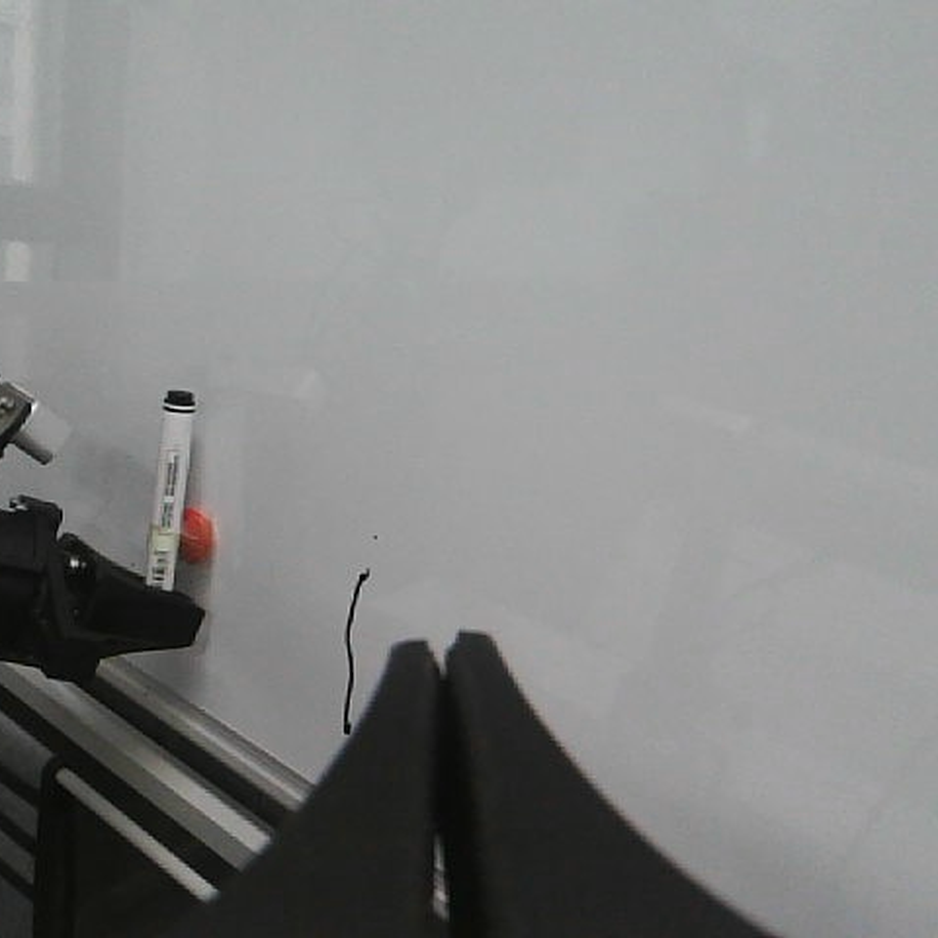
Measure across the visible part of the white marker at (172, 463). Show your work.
Actual size: about 10.1 cm
Edge pixels: (159, 586), (181, 392)
Size in the image = sqrt((181 - 159)^2 + (586 - 392)^2) = 195 px
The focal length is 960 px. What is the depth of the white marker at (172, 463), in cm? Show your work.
Depth = focal length * actual size / size in the image = 960 * 10.1 / 195 = 49.7 cm
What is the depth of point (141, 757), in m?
0.558
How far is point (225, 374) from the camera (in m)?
0.468
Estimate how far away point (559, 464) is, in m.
0.359
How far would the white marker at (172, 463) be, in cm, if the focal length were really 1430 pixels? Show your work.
Depth = focal length * actual size / size in the image = 1430 * 10.1 / 195 = 74.1 cm
